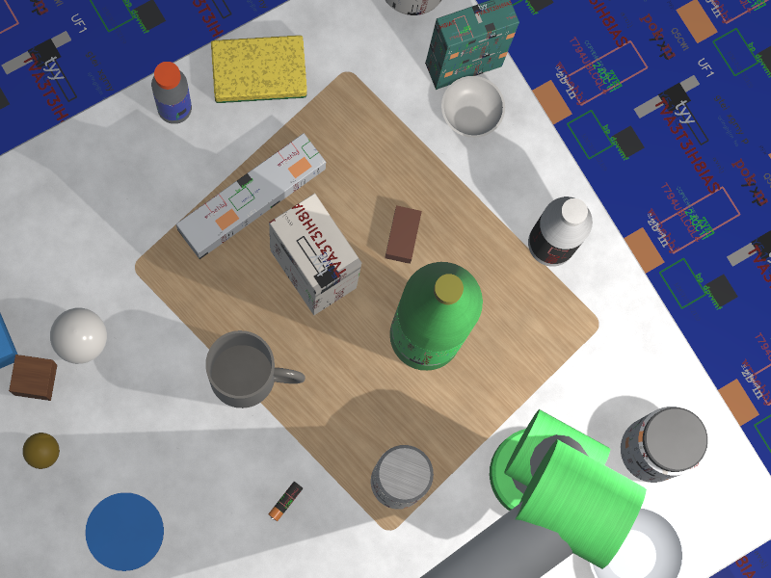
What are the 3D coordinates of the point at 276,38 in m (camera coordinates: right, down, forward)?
(-0.135, -0.311, 2.154)

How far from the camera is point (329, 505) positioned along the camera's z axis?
6.816 feet

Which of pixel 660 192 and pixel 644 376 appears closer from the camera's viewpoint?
pixel 644 376

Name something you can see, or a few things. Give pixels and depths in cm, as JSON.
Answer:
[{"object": "box", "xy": [314, 253], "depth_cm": 197.1}, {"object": "ball", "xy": [40, 451], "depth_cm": 202.8}]

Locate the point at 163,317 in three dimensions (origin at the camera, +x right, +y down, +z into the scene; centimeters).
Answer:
(-26.9, 3.4, 210.8)

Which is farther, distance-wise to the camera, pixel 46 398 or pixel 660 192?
pixel 660 192

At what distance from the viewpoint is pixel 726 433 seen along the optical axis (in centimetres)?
212.1

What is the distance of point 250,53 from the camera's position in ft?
7.047

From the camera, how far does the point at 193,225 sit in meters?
2.092

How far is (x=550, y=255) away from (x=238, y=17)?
1212 mm

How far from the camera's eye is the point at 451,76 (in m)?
2.146

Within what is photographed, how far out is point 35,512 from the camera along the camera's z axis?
6.747ft

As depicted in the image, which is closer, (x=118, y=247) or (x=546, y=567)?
(x=546, y=567)

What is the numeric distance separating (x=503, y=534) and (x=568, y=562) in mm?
583

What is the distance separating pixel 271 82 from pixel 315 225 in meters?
0.255

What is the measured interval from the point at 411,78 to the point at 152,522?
2.081 feet

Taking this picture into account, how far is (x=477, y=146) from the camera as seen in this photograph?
2.169 metres

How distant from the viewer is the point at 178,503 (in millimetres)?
2068
